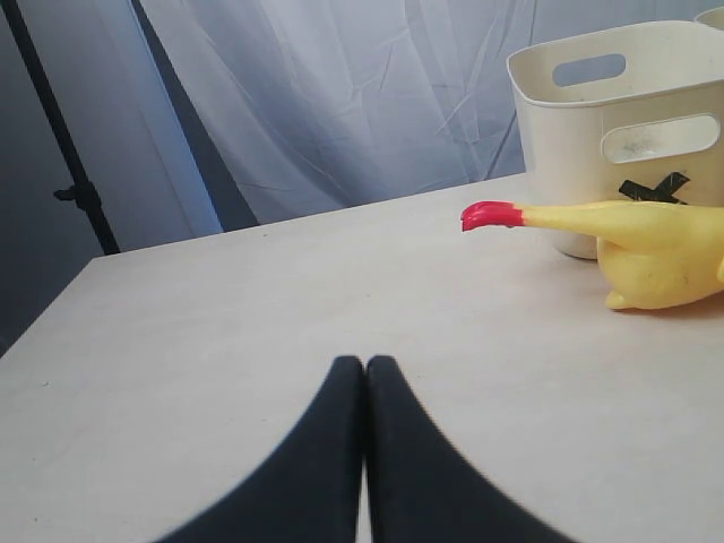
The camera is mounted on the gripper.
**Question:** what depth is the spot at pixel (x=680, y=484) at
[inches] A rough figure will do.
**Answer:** 12 in.

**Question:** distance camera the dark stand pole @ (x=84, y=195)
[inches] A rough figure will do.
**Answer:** 32 in.

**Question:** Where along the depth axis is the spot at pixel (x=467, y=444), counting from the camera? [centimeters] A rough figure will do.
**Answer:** 35 cm.

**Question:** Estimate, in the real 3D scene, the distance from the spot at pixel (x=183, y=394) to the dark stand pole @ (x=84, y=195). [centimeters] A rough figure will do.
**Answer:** 48 cm.

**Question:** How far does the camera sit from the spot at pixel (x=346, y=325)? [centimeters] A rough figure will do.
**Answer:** 49 cm.

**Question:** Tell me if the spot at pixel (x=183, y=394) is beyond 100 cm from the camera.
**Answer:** No.

